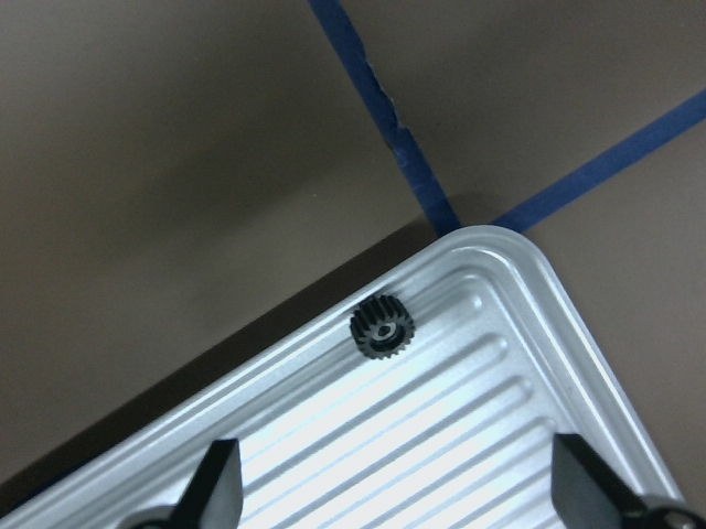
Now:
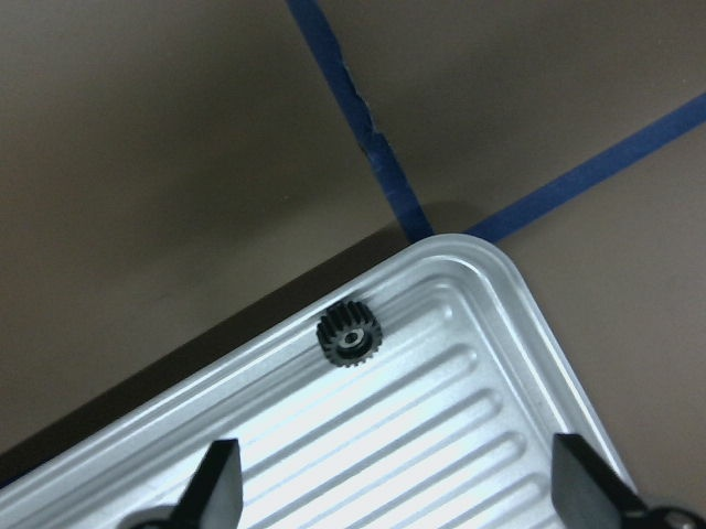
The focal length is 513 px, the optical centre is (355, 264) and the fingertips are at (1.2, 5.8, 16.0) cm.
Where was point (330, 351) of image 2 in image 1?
[364, 344]
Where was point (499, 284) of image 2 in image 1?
[527, 273]
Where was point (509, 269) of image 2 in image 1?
[537, 258]
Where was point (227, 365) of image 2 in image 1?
[264, 361]
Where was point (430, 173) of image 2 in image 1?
[456, 165]
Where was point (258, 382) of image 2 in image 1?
[295, 375]
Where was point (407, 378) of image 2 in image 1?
[439, 368]
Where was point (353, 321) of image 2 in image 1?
[386, 315]
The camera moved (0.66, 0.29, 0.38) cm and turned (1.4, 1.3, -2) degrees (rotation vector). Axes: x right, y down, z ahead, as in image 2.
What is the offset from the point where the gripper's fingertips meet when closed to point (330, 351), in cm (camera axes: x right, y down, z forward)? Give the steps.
In image 1: (364, 344)
Lens distortion: small
Without the rotation = (364, 344) rotated by (-1.4, -1.3, 2) degrees = (349, 357)
Shift in x = 349 − 330 = 19 px
Pixels from centre = 349 − 355 = -6 px
Depth = (focal length × move right − pixels from centre × move ahead) / shift = (513 × 0.66 − (-6) × 0.38) / 19 = (338.58 − (-2.28)) / 19 = 340.86 / 19 = 17.9 cm
Right of the camera = (x − centre x) × depth / focal length = (330 − 355) × 17.9 / 513 = -0.9 cm
Down from the camera = (y − centre y) × depth / focal length = (351 − 264) × 17.9 / 513 = 3.0 cm
From the fingertips = (right, down, depth) − fingertips = (-0.9, 3.0, 17.9) − (1.2, 5.8, 16.0) = (-2.1, -2.8, 1.9) cm
Between the fingers? no
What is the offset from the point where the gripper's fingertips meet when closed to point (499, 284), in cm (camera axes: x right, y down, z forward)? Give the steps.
In image 1: (527, 273)
Lens distortion: small
Without the rotation = (527, 273) rotated by (-1.4, -1.3, 2) degrees = (514, 291)
Shift in x = 514 − 499 = 15 px
Pixels from centre = 514 − 355 = 159 px
Depth = (focal length × move right − pixels from centre × move ahead) / shift = (513 × 0.66 − 159 × 0.38) / 15 = (338.58 − 60.42) / 15 = 278.16 / 15 = 18.5 cm
Right of the camera = (x − centre x) × depth / focal length = (499 − 355) × 18.5 / 513 = 5.2 cm
Down from the camera = (y − centre y) × depth / focal length = (284 − 264) × 18.5 / 513 = 0.7 cm
From the fingertips = (right, down, depth) − fingertips = (5.2, 0.7, 18.5) − (1.2, 5.8, 16.0) = (4.0, -5.1, 2.5) cm
Between the fingers? no
